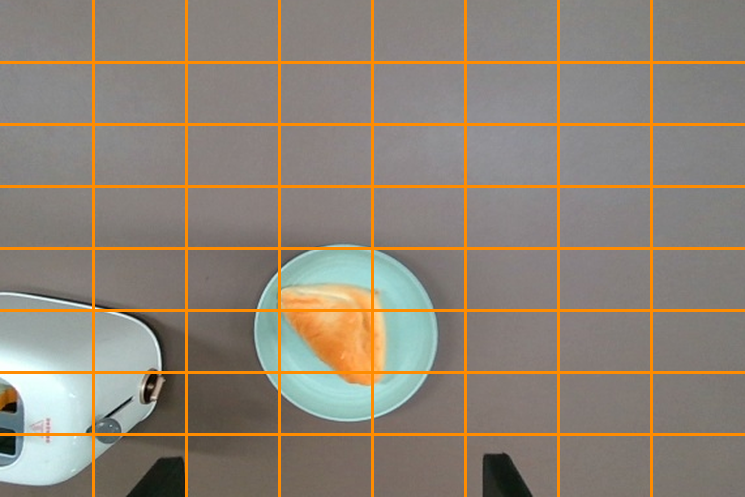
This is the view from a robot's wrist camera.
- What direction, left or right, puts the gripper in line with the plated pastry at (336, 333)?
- Left.
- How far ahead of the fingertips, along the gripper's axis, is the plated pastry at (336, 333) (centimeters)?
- 37 centimetres.
